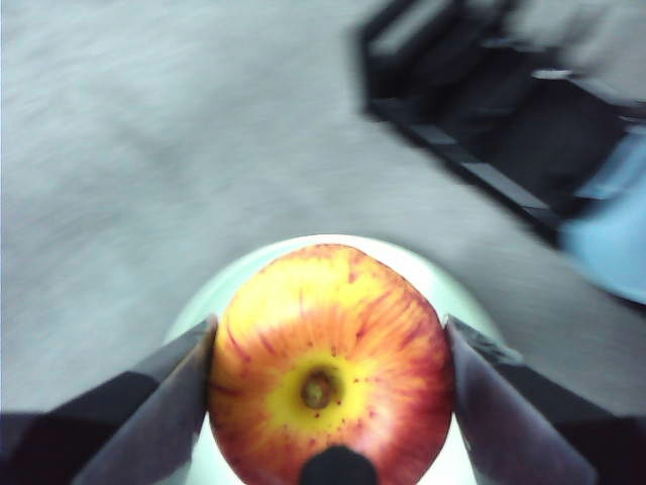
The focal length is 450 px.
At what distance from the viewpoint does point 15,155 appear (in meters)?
0.364

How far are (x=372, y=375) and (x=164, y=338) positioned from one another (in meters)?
0.227

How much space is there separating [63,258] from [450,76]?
0.298 meters

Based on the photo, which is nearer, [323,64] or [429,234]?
[429,234]

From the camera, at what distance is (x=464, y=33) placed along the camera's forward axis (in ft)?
1.006

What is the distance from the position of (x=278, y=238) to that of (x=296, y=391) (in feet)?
0.691

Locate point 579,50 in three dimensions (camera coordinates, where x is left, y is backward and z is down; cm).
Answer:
(-17.9, -32.9, -13.8)

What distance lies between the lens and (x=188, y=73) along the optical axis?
0.372 metres

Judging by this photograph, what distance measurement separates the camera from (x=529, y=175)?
0.291 m

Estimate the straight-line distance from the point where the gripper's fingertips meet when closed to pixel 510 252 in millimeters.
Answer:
199

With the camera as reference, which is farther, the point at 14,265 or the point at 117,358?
the point at 14,265

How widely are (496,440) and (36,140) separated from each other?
40.1cm

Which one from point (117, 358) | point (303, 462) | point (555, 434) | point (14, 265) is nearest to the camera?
point (555, 434)

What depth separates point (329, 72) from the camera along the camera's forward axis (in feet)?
1.176

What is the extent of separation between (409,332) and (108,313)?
26.2 centimetres

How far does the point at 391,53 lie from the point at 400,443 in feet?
0.878

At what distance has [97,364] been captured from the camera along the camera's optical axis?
297 mm

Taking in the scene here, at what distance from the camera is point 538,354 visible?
10.66 inches

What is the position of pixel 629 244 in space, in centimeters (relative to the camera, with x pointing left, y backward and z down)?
(-14.2, -21.7, 0.1)

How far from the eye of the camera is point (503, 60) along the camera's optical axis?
31.6 centimetres

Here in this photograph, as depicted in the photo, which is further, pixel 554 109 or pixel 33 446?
pixel 554 109

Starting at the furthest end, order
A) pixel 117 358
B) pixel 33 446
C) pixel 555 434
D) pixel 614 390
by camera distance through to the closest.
pixel 117 358 > pixel 614 390 > pixel 555 434 > pixel 33 446

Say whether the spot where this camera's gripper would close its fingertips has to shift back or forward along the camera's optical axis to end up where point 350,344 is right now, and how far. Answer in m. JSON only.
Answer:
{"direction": "back", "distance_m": 0.027}

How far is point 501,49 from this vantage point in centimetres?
31.8

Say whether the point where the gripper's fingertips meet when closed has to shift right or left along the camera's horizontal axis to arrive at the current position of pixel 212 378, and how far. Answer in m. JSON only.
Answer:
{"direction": "left", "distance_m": 0.030}

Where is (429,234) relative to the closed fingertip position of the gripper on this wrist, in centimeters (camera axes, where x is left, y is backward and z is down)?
(-6.6, -17.0, -3.0)

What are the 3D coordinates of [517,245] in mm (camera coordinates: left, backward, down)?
(-120, -295, 2)
